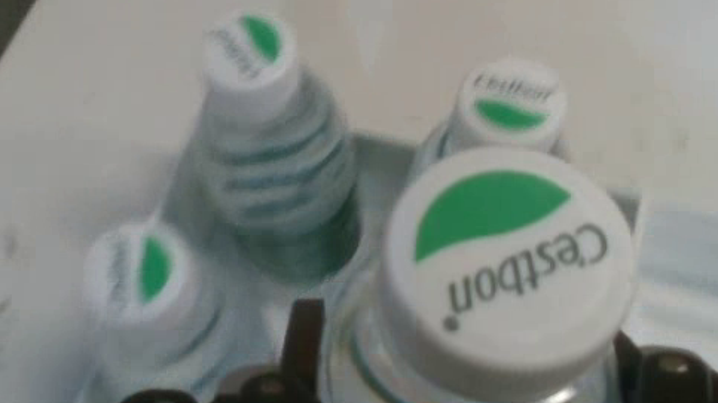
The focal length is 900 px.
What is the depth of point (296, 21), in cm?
50.2
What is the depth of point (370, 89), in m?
0.48
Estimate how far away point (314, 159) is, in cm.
33.1
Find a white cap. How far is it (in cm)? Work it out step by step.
Location: (509, 250)
Edges: (382, 275), (634, 275)
Size in pixels = 634 − 382 = 252 px
Physical size ≈ 3.2 cm
Depth = focal length × physical size / size in pixels = 900 × 3.2 / 252 = 11.4 cm
